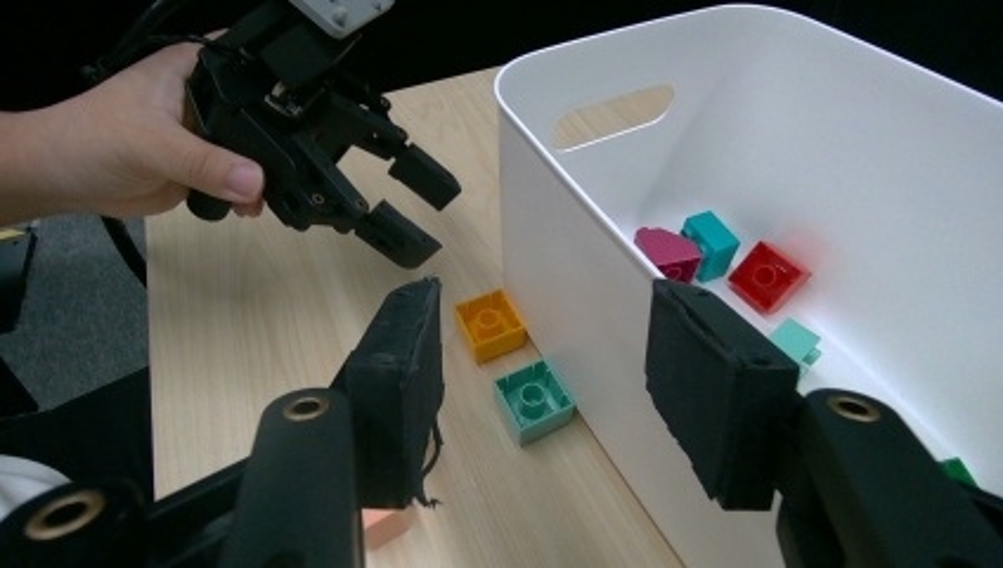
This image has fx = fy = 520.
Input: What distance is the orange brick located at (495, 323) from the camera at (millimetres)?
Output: 293
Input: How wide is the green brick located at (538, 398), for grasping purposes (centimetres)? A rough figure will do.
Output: 3
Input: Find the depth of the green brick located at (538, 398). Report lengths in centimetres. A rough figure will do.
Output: 27
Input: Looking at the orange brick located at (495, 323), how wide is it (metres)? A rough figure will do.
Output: 0.03
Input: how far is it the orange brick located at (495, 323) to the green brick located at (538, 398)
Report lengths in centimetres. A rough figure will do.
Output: 5
